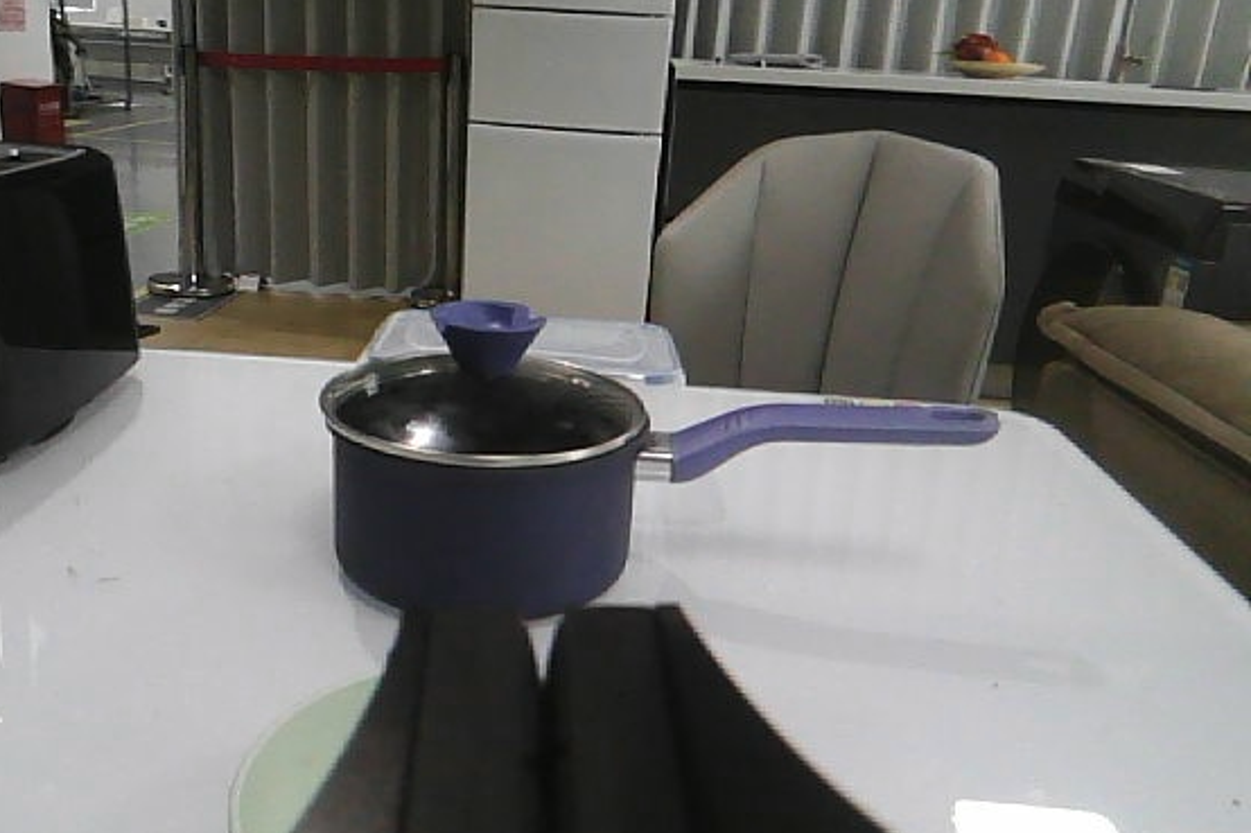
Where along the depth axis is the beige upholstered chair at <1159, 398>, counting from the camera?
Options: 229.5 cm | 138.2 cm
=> 138.2 cm
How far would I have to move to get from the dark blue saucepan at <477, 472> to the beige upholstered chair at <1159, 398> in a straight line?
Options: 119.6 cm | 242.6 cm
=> 119.6 cm
